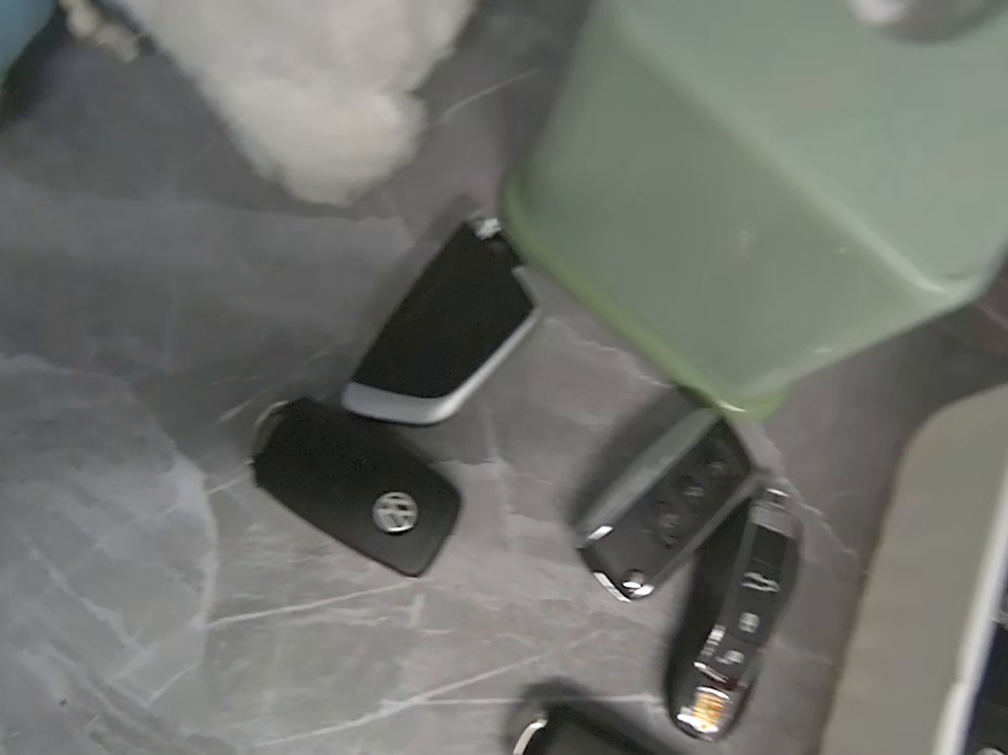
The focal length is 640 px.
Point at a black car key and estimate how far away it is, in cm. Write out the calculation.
Location: (337, 469)
Endpoints: (267, 427), (446, 537)
Size in the image = sqrt((446 - 267)^2 + (537 - 427)^2) = 210 px
Real size ≈ 6.4 cm
Depth = focal length * real size / size in the image = 640 * 6.4 / 210 = 19.5 cm
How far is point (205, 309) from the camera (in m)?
0.212
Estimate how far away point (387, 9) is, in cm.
17.1
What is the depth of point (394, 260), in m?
0.223
